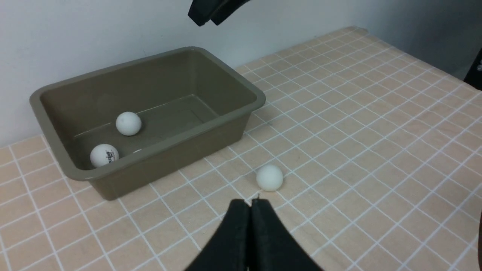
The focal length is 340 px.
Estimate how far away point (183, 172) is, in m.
0.540
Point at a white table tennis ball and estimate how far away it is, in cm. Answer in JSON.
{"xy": [128, 121], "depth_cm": 57.6}
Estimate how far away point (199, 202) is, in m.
0.497
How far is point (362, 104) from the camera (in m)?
0.723
